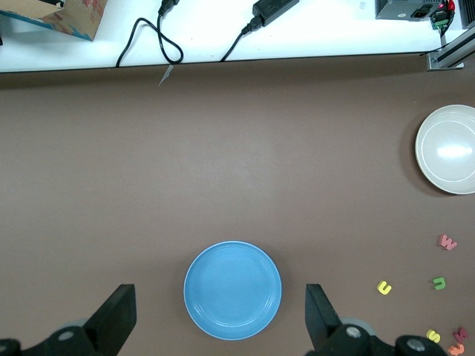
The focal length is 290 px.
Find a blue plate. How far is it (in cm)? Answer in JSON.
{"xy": [233, 285], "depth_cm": 60.0}
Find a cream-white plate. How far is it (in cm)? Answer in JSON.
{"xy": [446, 135], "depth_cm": 64.2}
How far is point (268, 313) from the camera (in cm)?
58.7
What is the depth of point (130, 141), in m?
0.613
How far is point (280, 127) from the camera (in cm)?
62.9
